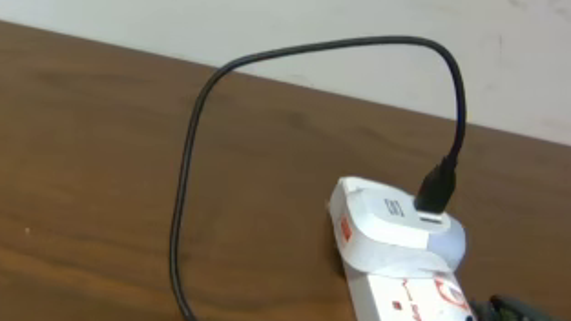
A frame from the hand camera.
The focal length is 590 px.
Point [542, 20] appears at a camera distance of 24.6 inches.
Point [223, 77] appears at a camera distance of 23.6 inches.
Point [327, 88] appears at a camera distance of 25.3 inches.
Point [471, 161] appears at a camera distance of 23.5 inches.
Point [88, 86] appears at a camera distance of 19.9 inches.
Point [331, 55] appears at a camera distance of 24.6 inches.
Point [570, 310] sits 17.3 inches from the camera.
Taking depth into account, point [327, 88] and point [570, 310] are 12.0 inches apart.
